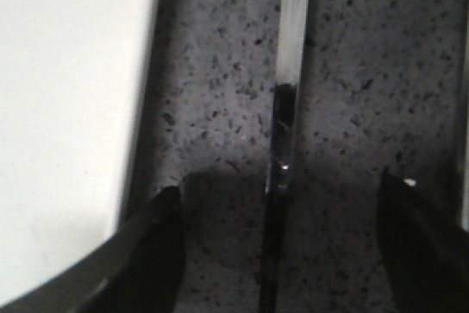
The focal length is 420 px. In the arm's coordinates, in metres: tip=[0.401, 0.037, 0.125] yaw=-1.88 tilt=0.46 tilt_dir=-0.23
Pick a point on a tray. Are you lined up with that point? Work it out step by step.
Tray: at (70, 71)
Going straight down, the gripper lands at: (285, 208)
Offset right in the picture ~ -0.064 m
Offset up in the picture ~ 0.042 m
Picture right, in the arm's axes = (cos(yaw), sin(yaw)) = (cos(-1.88), sin(-1.88)) = (-0.304, -0.953)
Picture up, in the arm's axes = (-sin(yaw), cos(yaw)) = (0.953, -0.304)
Move = offset right * picture right + offset up * picture up = -0.064 * (-0.304, -0.953) + 0.042 * (0.953, -0.304) = (0.059, 0.048) m
Target = tip + move = (0.401, 0.037) + (0.059, 0.048) = (0.460, 0.085) m
Distance to move = sqrt(0.059**2 + 0.048**2) = 0.076 m
Lined up (within 0.02 m)? 0.076 >= 0.02, so no
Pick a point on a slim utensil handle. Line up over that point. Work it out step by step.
Slim utensil handle: at (290, 21)
Going straight down, the gripper lands at: (285, 208)
Offset right in the picture ~ 0.003 m
Offset up in the picture ~ 0.056 m
Picture right, in the arm's axes = (cos(yaw), sin(yaw)) = (cos(-1.88), sin(-1.88)) = (-0.304, -0.953)
Picture up, in the arm's axes = (-sin(yaw), cos(yaw)) = (0.953, -0.304)
Move = offset right * picture right + offset up * picture up = 0.003 * (-0.304, -0.953) + 0.056 * (0.953, -0.304) = (0.052, -0.020) m
Target = tip + move = (0.401, 0.037) + (0.052, -0.020) = (0.453, 0.017) m
Distance to move = sqrt(0.052**2 + (-0.020)**2) = 0.056 m
Lined up already (within 0.02 m)? 0.056 >= 0.02, so no
